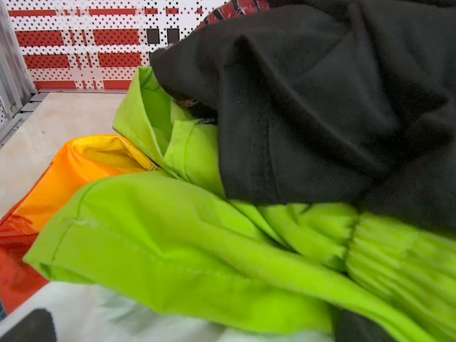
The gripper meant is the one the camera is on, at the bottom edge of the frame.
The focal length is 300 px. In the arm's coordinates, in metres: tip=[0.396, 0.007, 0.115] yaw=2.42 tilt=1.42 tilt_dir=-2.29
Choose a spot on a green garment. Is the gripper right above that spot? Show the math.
Green garment: pixel (239, 265)
Spot straight below the gripper: (189, 329)
Gap right in the image ≈ 0.016 m
Gap up in the image ≈ 0.013 m
Image right, in the arm's axes = (cos(yaw), sin(yaw)) = (cos(2.42), sin(2.42)) = (-0.751, 0.661)
Image up, in the arm's axes = (-sin(yaw), cos(yaw)) = (-0.661, -0.751)
Move = gap right * image right + gap up * image up = 0.016 * (-0.751, 0.661) + 0.013 * (-0.661, -0.751) = (-0.021, 0.001) m
Target = tip + move = (0.396, 0.007) + (-0.021, 0.001) = (0.375, 0.008) m
Length of the move = sqrt((-0.021)^2 + 0.001^2) = 0.021 m
Lined up (within 0.02 m)? 0.021 >= 0.02, so no
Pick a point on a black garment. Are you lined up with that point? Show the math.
Black garment: pixel (412, 95)
Spot straight below the gripper: (189, 329)
Gap right in the image ≈ 0.071 m
Gap up in the image ≈ 0.037 m
Image right, in the arm's axes = (cos(yaw), sin(yaw)) = (cos(2.42), sin(2.42)) = (-0.751, 0.661)
Image up, in the arm's axes = (-sin(yaw), cos(yaw)) = (-0.661, -0.751)
Move = gap right * image right + gap up * image up = 0.071 * (-0.751, 0.661) + 0.037 * (-0.661, -0.751) = (-0.078, 0.019) m
Target = tip + move = (0.396, 0.007) + (-0.078, 0.019) = (0.318, 0.026) m
Length of the move = sqrt((-0.078)^2 + 0.019^2) = 0.080 m
Lined up (within 0.02 m)? 0.080 >= 0.02, so no
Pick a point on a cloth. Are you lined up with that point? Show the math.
Cloth: pixel (90, 158)
Spot straight below the gripper: (189, 329)
Gap right in the image ≈ -0.057 m
Gap up in the image ≈ 0.091 m
Image right, in the arm's axes = (cos(yaw), sin(yaw)) = (cos(2.42), sin(2.42)) = (-0.751, 0.661)
Image up, in the arm's axes = (-sin(yaw), cos(yaw)) = (-0.661, -0.751)
Move = gap right * image right + gap up * image up = -0.057 * (-0.751, 0.661) + 0.091 * (-0.661, -0.751) = (-0.017, -0.106) m
Target = tip + move = (0.396, 0.007) + (-0.017, -0.106) = (0.379, -0.099) m
Length of the move = sqrt((-0.017)^2 + (-0.106)^2) = 0.107 m
Lined up (within 0.02 m)? 0.107 >= 0.02, so no
